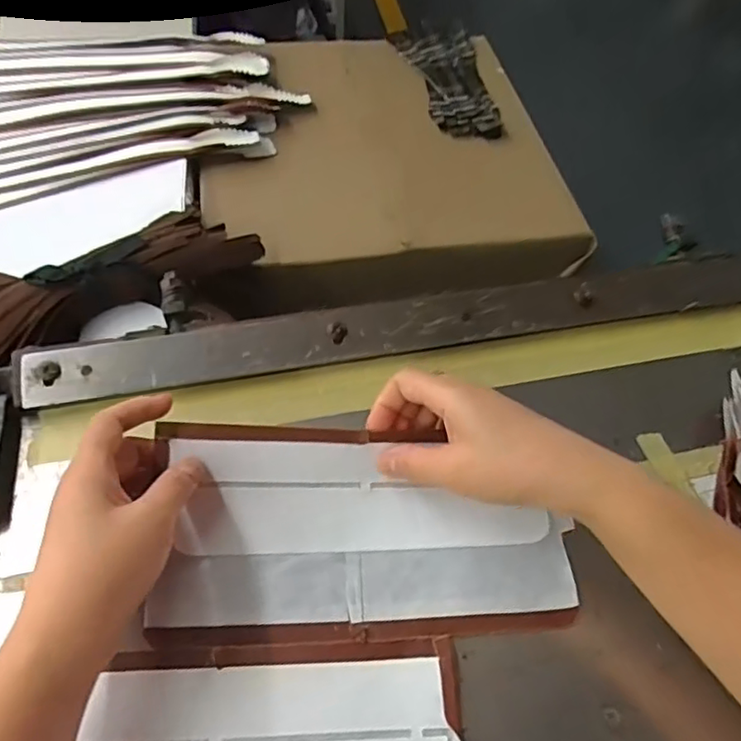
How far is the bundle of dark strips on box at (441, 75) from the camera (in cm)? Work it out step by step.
Edges: (389, 36), (501, 137)
True span ≈ 21.8 cm
Span in the image = √((501 - 389)² + (137 - 36)²) = 151 px
Focal length ≈ 630 px
Depth = focal length × true span / span in the image = 630 × 21.8 / 151 = 91.0 cm
